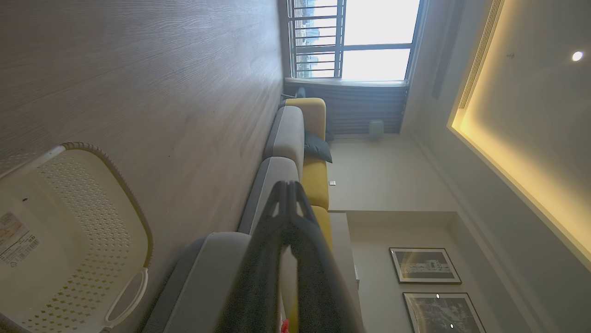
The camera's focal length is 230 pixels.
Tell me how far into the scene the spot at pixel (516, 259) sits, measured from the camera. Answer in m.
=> 2.2
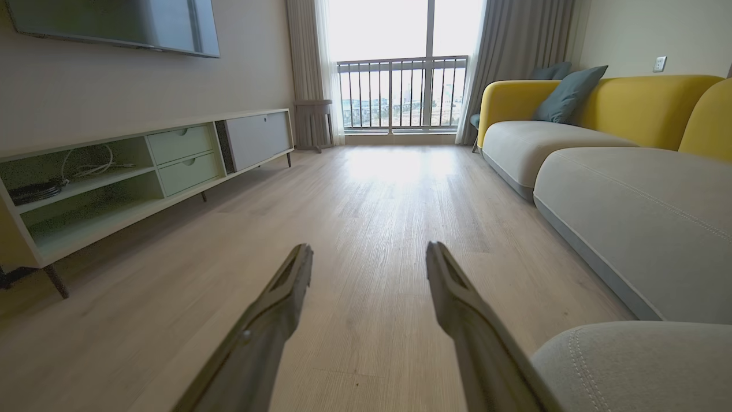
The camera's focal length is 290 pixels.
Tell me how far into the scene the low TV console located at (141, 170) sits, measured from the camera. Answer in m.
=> 1.3
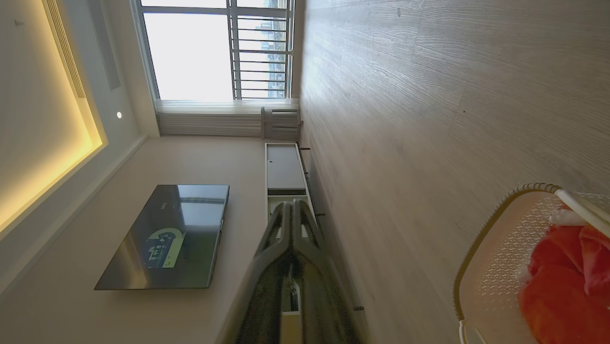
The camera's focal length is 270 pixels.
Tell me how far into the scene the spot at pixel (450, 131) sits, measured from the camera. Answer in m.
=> 0.7
